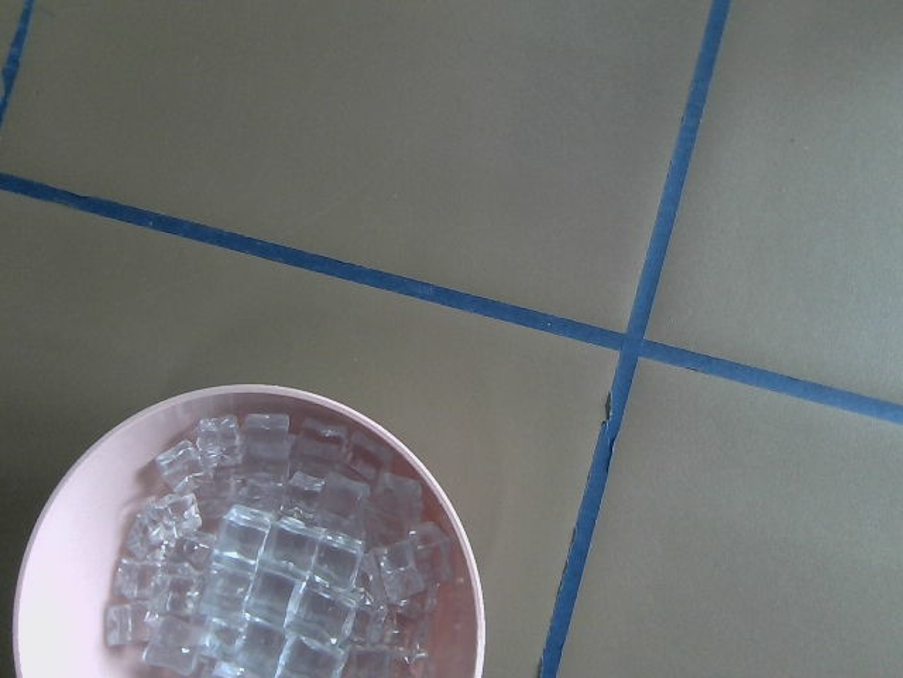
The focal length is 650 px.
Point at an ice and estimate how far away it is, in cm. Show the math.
Pixel: (127, 620)
Endpoints: (105, 626), (146, 621)
Span in pixels = √((146 - 105)² + (626 - 621)²) = 41 px
Real span ≈ 2.1 cm
Depth = focal length × real span / span in pixels = 650 × 2.1 / 41 = 33.3 cm
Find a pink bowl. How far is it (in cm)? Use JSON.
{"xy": [89, 512], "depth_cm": 30.6}
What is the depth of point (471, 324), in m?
0.373
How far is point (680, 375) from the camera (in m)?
0.365
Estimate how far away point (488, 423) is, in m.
0.369
